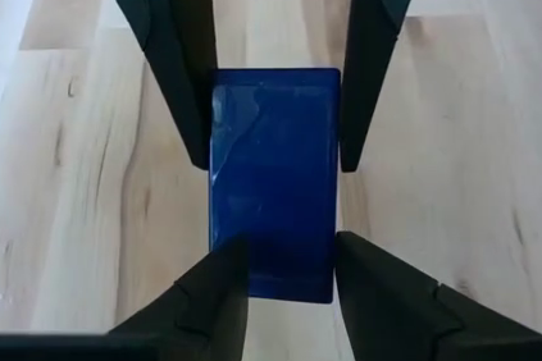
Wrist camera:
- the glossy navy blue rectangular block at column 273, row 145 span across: 0.03 meters.
